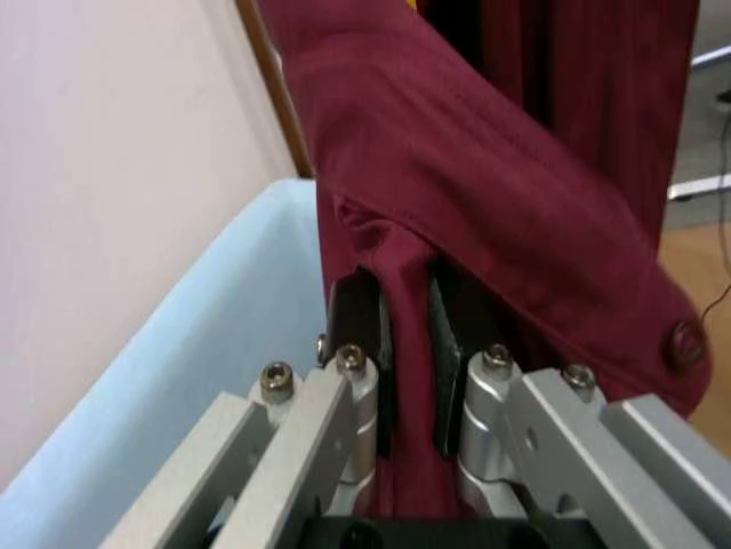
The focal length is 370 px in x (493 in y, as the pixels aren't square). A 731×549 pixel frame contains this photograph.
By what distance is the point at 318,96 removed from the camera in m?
0.14

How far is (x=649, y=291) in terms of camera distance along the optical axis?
0.403 ft

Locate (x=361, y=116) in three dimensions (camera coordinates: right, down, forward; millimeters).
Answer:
(0, -42, 128)

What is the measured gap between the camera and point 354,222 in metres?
0.13

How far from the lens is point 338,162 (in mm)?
134

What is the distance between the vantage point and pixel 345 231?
0.13 meters

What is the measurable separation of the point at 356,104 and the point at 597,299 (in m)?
0.10

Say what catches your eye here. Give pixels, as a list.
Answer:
- red fabric (480, 172)

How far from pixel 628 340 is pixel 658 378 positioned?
1.5cm

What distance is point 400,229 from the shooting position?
0.12 meters

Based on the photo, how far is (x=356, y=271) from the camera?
0.12 meters

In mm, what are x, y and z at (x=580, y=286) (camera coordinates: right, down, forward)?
(74, 3, 124)

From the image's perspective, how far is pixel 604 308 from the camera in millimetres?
125
